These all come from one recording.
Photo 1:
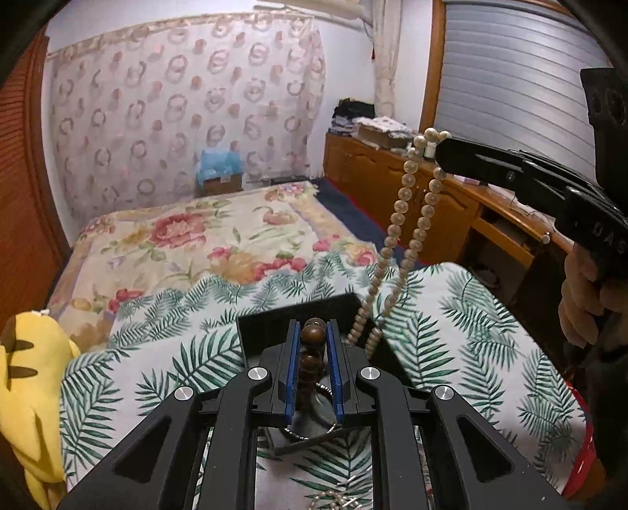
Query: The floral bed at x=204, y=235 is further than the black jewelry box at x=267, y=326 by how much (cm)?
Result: 68.5 centimetres.
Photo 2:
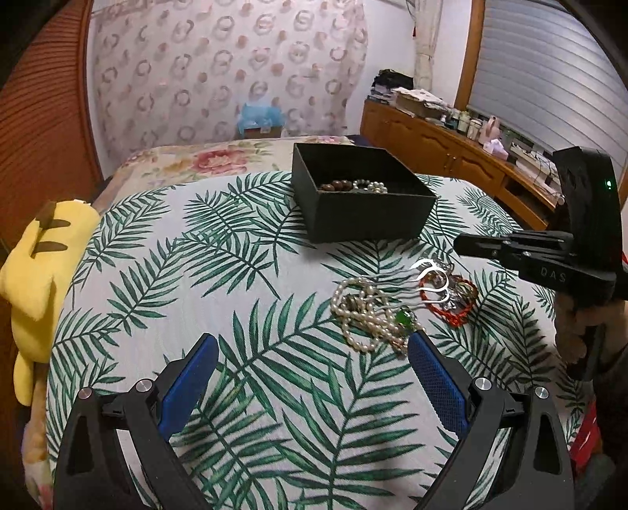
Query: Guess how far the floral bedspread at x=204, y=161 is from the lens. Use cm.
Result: 99.7 centimetres.
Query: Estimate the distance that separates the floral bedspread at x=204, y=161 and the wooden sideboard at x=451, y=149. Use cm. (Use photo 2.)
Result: 145.2 centimetres.
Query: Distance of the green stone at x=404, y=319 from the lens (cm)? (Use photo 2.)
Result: 17.6 centimetres.
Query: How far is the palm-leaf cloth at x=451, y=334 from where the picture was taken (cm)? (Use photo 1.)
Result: 28.8 centimetres.
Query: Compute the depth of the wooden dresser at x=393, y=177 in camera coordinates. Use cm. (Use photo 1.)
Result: 151.2 centimetres.
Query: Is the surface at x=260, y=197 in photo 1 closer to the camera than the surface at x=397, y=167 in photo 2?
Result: No.
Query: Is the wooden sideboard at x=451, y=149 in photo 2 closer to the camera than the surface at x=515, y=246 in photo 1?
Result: No.
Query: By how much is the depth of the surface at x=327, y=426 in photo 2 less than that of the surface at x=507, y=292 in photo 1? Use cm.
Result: 112.8 centimetres.
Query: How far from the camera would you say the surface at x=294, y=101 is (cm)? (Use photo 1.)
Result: 166.2 centimetres.
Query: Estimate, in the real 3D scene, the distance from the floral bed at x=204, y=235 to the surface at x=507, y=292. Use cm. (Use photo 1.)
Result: 182.8 centimetres.
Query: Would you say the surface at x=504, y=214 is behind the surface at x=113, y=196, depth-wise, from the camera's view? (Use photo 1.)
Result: No.
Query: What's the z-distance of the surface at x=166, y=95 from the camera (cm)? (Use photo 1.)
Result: 117.6 centimetres.
